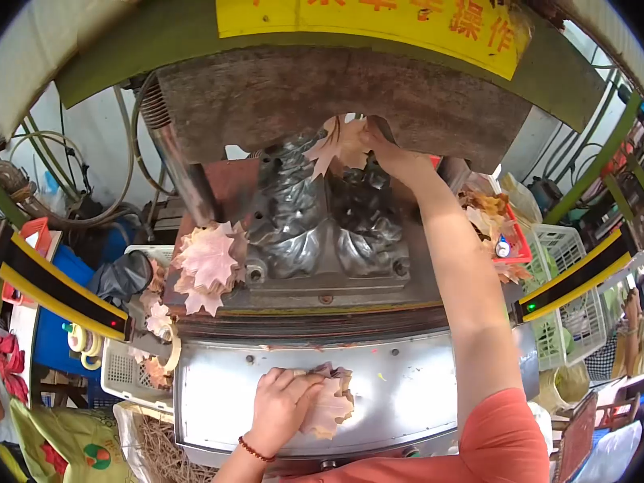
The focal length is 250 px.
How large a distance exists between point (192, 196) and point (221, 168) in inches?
5.63

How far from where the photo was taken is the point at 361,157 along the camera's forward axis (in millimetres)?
356

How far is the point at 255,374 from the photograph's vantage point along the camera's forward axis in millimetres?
360

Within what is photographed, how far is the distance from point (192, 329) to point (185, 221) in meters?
0.178

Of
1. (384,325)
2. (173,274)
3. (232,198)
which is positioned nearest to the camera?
(173,274)

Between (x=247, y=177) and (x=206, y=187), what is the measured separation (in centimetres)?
11.7

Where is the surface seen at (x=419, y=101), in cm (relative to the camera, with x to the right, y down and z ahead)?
(4.8, -6.9, 10.1)

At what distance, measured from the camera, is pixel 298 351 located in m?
0.383

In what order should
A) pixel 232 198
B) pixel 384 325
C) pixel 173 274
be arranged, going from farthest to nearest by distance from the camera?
pixel 232 198, pixel 384 325, pixel 173 274

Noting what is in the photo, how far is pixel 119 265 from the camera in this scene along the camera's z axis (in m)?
0.565

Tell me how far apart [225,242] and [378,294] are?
0.714ft

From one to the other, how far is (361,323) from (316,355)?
0.333 ft

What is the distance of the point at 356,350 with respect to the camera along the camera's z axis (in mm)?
408

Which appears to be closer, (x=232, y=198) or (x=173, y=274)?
(x=173, y=274)

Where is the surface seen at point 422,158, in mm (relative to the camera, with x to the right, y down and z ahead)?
(121, -100, 270)

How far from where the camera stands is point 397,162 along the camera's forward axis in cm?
28.4

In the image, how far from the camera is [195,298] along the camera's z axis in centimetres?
30.8

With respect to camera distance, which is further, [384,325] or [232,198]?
[232,198]

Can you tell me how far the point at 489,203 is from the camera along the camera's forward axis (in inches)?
18.36

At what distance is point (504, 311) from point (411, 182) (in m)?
0.187

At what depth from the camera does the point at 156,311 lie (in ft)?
1.860

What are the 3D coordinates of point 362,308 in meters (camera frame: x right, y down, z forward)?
(0.057, 0.094, 0.338)
